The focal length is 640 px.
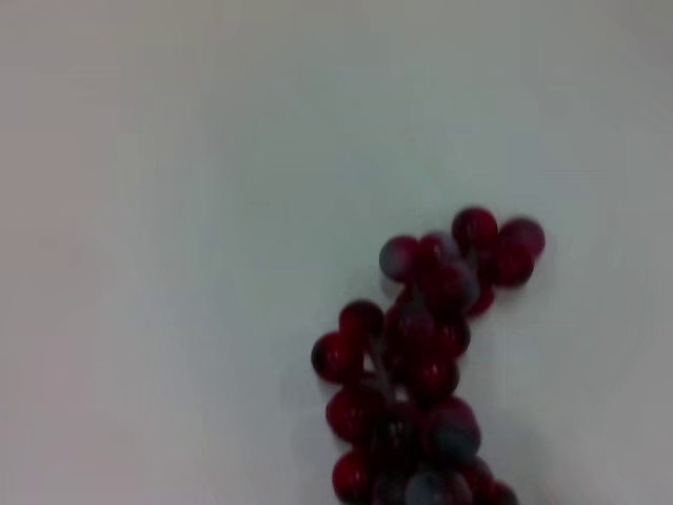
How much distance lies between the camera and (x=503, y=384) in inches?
9.04

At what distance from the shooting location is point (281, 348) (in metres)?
0.242

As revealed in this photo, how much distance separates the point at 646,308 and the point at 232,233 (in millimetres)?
159

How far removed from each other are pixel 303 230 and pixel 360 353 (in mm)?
63

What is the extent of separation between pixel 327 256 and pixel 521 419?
0.093m

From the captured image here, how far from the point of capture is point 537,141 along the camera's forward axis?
0.263m

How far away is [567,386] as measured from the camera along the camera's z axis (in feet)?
0.746

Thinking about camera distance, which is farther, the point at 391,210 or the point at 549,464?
the point at 391,210

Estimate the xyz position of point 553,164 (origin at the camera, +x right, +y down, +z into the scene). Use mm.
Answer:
(86, -35, 258)

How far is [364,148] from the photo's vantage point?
269 millimetres

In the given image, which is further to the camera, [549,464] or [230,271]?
[230,271]

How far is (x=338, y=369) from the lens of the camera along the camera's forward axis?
0.708ft

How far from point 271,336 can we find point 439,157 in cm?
10.0

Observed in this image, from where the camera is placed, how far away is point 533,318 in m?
0.237

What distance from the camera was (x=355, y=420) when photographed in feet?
0.661

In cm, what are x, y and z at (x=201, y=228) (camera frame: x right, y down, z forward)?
(-5.6, -1.0, 26.4)
